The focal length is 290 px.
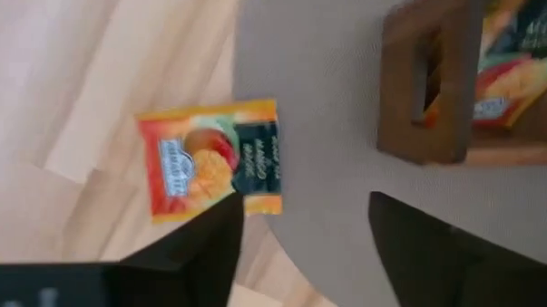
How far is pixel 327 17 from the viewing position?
162 mm

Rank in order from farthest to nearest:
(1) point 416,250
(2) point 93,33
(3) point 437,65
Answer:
(2) point 93,33 → (3) point 437,65 → (1) point 416,250

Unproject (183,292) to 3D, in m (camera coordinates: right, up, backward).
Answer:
(-0.017, -0.027, -0.056)

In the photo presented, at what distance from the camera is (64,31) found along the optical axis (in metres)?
0.151

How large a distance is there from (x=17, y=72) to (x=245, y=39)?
11.7 cm

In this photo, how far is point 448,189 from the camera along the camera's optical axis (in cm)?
18.8

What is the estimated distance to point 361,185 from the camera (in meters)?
0.181

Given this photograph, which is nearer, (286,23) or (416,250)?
(416,250)

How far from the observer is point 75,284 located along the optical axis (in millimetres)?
34

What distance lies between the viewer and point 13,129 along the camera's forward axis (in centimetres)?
15.6

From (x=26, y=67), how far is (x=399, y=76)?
0.190m

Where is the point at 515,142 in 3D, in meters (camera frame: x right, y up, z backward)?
(0.118, 0.005, -0.138)

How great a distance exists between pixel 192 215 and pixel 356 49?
0.440ft

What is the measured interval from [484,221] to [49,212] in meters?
0.272

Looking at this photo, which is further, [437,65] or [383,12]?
[383,12]

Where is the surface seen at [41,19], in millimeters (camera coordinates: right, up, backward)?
(-116, 67, -149)

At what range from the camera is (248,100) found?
165 millimetres

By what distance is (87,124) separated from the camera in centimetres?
16.0

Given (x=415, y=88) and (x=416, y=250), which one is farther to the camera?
(x=415, y=88)

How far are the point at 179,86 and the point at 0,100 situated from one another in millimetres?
90

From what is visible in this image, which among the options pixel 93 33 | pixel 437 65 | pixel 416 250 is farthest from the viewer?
pixel 93 33

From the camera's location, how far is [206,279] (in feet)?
0.224

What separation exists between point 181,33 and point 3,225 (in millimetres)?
144
